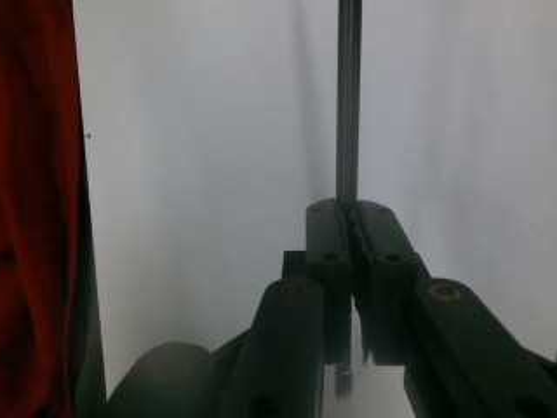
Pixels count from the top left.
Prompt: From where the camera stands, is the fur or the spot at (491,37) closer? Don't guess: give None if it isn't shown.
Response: None

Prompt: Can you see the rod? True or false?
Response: true

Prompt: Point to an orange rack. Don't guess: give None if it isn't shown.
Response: None

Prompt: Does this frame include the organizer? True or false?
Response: false

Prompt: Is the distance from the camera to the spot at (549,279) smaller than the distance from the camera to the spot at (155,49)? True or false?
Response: true

